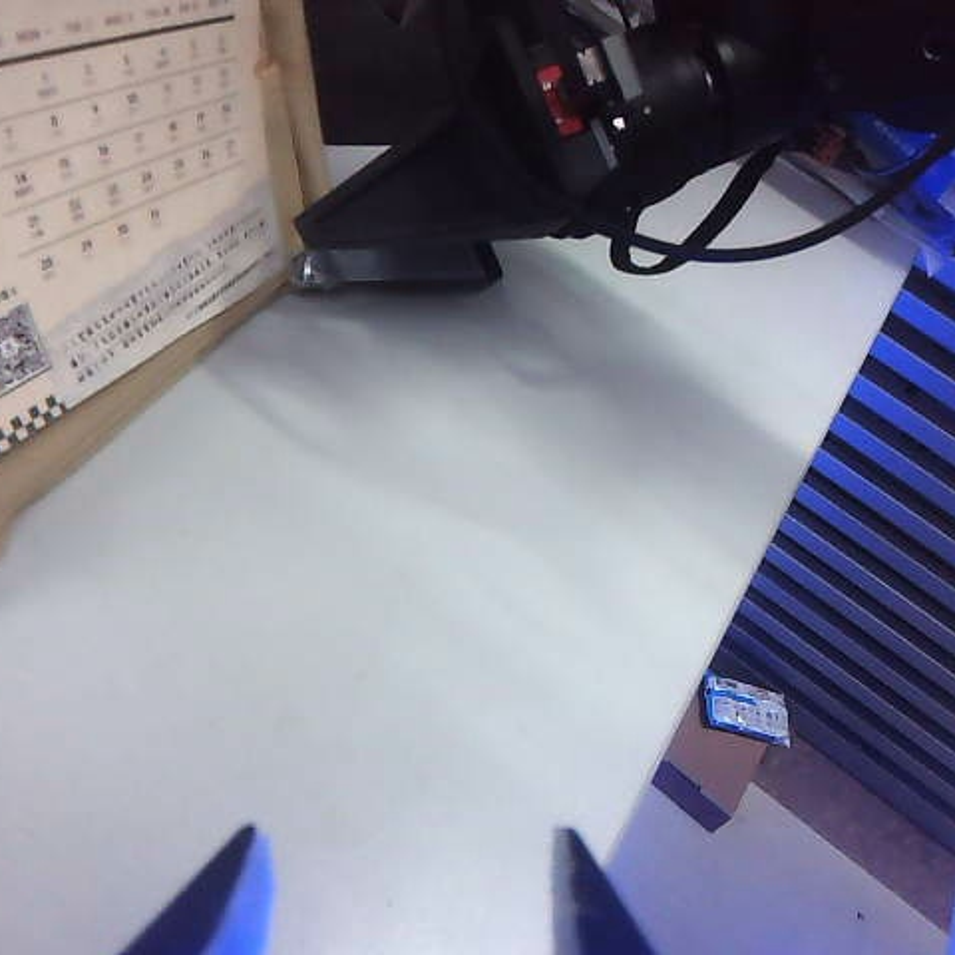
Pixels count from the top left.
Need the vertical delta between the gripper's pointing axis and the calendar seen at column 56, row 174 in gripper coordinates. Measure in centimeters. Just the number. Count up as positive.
3.6
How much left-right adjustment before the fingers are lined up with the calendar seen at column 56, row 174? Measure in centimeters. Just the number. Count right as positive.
-10.2
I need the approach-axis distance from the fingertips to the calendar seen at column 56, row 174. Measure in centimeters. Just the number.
16.9
